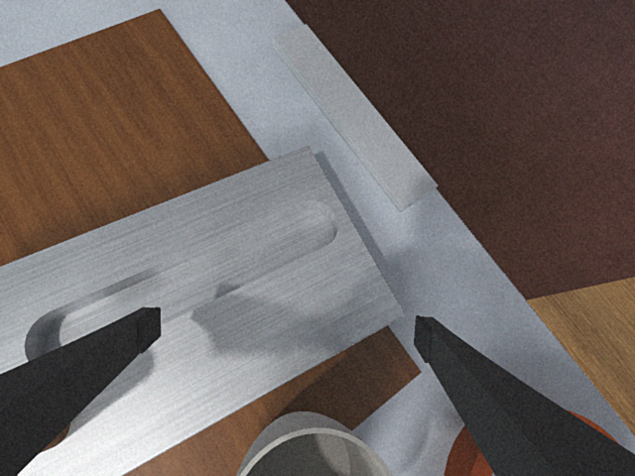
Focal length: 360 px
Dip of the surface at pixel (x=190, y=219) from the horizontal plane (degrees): 0
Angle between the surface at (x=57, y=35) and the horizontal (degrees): 0
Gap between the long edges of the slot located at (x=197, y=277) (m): 0.029
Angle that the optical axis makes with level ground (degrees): 71
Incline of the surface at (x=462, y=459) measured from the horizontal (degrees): 90
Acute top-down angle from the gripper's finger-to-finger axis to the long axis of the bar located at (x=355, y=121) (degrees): 53
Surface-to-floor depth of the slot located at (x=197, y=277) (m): 0.014
